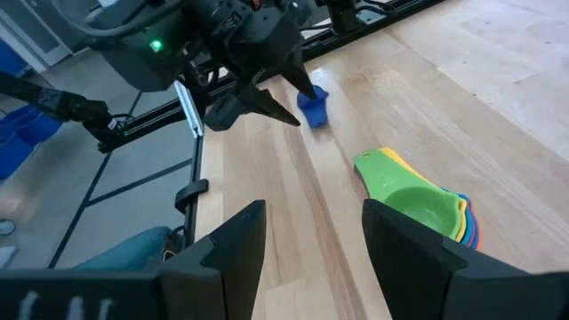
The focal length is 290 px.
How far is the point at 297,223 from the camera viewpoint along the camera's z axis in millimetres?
347

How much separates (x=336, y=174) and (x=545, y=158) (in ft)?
0.708

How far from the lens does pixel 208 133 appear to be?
577 millimetres

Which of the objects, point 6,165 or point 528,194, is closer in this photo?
point 528,194

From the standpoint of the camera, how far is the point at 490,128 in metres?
0.337

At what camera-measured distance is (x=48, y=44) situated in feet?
15.357

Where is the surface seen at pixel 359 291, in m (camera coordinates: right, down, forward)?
(0.069, 0.121, 0.268)

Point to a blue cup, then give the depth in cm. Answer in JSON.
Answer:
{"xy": [313, 107], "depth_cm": 49.1}

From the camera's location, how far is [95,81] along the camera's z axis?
416.9 cm

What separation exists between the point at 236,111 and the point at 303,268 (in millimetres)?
180

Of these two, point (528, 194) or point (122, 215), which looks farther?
point (122, 215)

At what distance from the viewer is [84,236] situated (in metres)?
2.050

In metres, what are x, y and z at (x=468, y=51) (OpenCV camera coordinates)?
(0.287, -0.175, 0.449)

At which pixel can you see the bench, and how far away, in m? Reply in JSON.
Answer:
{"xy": [498, 107], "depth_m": 0.354}

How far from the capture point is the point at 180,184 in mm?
2038

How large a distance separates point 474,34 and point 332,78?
24.2 centimetres

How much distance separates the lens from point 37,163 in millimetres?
3448

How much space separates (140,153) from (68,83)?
10.506 ft

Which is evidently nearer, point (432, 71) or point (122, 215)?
point (432, 71)
